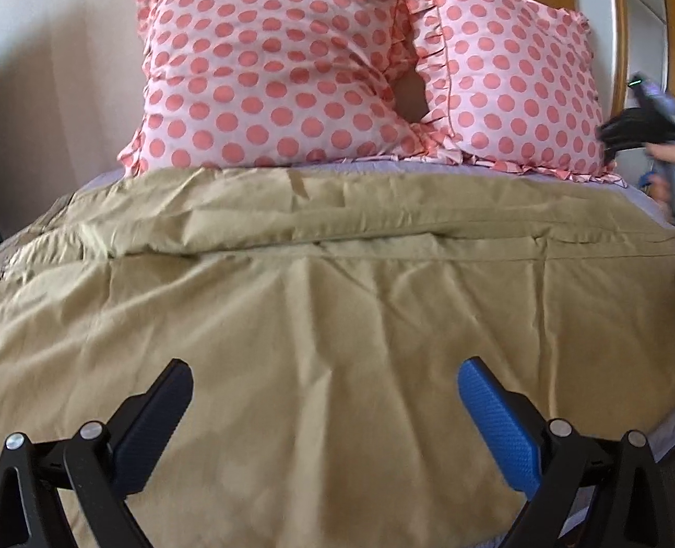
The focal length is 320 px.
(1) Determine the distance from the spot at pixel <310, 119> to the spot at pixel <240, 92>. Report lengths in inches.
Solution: around 4.1 inches
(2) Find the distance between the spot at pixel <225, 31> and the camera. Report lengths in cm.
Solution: around 35.5 centimeters
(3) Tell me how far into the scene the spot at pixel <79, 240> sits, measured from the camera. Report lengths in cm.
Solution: around 22.3 centimeters
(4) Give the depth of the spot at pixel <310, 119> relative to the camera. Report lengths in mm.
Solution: around 390 millimeters
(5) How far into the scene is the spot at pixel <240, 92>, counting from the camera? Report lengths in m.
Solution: around 0.368 meters
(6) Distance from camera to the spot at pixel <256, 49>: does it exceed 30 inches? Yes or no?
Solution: no
